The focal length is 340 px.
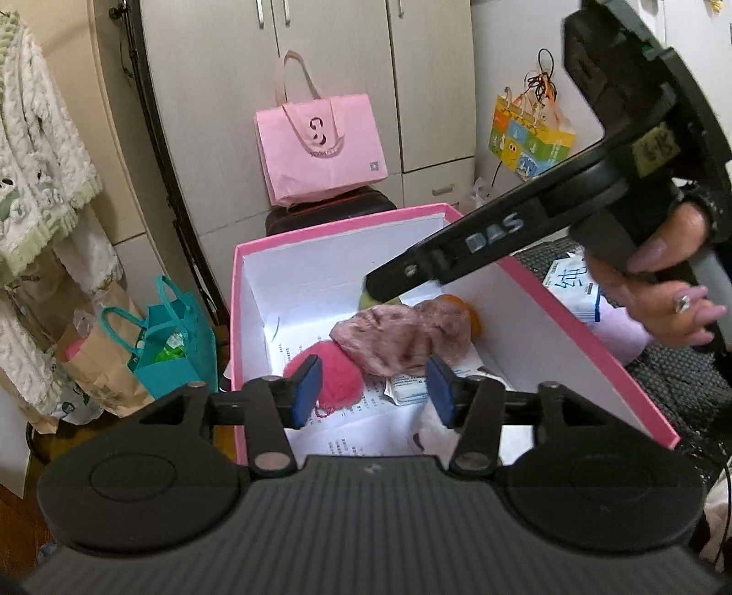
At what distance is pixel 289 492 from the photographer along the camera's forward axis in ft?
0.17

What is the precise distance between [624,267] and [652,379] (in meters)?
0.24

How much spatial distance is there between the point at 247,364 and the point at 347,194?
2.639 ft

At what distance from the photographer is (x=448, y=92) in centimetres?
104.0

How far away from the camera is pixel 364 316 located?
284 millimetres

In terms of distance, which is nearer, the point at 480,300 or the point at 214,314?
the point at 480,300

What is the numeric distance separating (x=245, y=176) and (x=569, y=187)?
941mm

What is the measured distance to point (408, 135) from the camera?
1067mm

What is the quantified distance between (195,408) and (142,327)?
3.306 ft

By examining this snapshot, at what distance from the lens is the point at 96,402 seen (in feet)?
2.39

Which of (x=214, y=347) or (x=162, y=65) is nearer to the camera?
(x=162, y=65)

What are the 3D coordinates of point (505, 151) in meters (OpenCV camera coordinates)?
(0.423, -0.412, 0.958)

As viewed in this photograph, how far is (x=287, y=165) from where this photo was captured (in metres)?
0.82

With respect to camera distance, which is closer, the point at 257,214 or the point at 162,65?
the point at 162,65

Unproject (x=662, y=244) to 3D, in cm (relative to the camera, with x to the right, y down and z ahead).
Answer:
(11.5, -1.5, 9.7)

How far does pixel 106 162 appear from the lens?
29.30 inches

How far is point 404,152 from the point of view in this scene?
3.588 feet

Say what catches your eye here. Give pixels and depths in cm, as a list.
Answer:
- pink tote bag (320, 147): 83.8 cm
- bright pink pompom (339, 375): 25.4 cm
- tissue pack (572, 284): 32.3 cm
- pink box (572, 330): 19.0 cm
